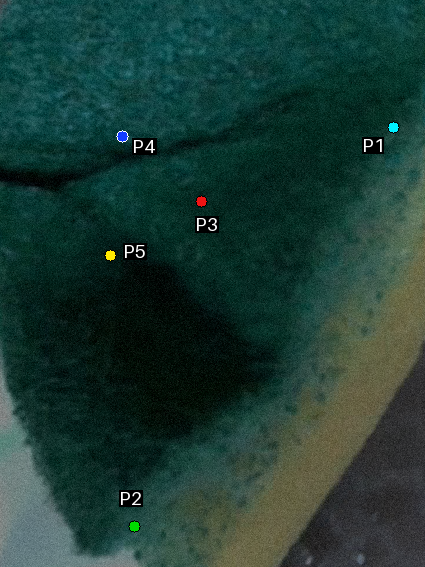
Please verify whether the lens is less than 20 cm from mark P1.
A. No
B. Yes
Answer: B
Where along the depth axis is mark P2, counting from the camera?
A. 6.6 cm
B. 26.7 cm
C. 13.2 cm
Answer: A
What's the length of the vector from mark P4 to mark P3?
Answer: 1.0 cm
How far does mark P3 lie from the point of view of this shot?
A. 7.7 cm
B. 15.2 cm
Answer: A
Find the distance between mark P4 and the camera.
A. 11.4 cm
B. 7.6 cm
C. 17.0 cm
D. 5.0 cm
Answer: B
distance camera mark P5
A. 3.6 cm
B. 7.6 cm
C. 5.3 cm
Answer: B
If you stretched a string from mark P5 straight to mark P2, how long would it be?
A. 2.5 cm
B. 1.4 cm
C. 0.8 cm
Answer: A
